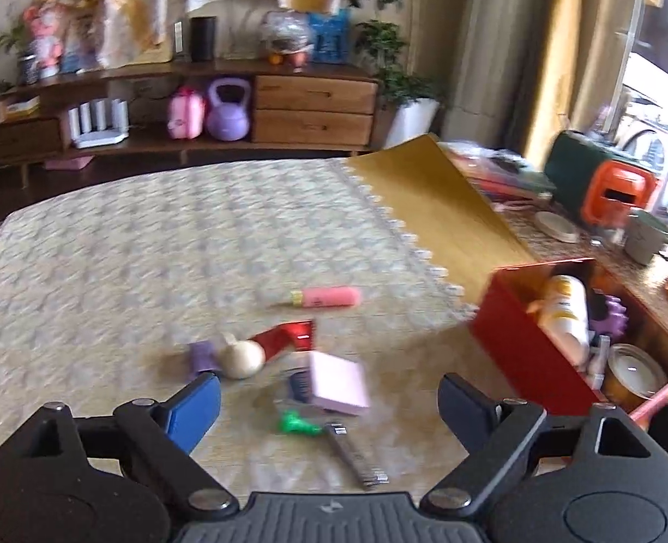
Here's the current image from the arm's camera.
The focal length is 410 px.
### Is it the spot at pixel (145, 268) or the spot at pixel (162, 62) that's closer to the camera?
spot at pixel (145, 268)

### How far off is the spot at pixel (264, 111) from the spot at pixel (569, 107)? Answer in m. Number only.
1.32

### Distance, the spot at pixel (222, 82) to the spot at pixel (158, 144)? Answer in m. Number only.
0.37

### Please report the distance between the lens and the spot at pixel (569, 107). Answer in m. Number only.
1.47

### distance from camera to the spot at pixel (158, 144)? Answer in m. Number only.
1.54

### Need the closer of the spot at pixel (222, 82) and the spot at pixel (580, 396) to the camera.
spot at pixel (580, 396)

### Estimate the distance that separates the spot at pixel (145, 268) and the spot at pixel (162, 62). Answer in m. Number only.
1.59

